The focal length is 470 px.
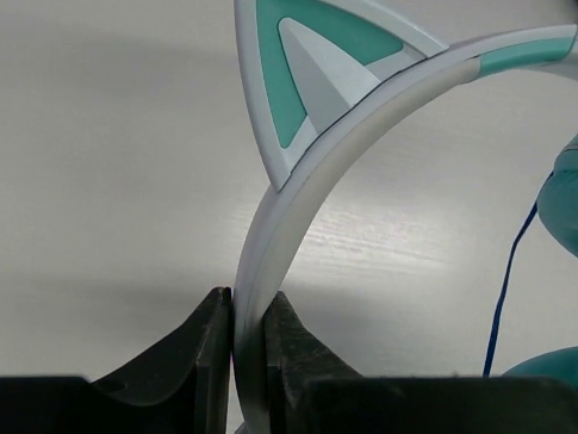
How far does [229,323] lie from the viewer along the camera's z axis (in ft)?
0.42

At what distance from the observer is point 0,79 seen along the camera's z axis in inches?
11.56

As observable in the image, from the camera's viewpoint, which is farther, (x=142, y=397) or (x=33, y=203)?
(x=33, y=203)

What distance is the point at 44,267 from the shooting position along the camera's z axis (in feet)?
0.89

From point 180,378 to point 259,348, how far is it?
0.152ft

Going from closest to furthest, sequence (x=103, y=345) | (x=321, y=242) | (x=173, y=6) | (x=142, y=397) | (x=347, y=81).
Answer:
(x=142, y=397) → (x=347, y=81) → (x=103, y=345) → (x=321, y=242) → (x=173, y=6)

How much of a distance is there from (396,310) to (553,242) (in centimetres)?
13.7

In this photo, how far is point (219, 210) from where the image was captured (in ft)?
0.99

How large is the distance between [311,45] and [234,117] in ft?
0.71

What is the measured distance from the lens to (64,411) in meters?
0.03

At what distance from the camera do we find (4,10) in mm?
306

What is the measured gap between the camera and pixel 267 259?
0.12 meters

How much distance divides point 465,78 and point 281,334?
7.3 centimetres

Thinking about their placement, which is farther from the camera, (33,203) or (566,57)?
(33,203)

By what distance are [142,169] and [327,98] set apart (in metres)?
0.21

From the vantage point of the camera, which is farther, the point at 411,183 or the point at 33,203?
the point at 411,183

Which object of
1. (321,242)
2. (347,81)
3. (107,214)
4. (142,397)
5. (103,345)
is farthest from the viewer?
(321,242)

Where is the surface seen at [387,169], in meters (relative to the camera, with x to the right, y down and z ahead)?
(0.070, -0.033, 0.336)

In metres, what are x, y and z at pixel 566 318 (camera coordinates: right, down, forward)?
(0.199, 0.073, 0.337)

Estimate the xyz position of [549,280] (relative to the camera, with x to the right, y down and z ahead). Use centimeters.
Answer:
(18.8, 4.6, 34.1)

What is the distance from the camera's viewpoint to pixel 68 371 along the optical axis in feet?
0.85

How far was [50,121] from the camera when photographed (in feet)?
0.96

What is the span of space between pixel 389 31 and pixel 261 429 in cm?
10.7
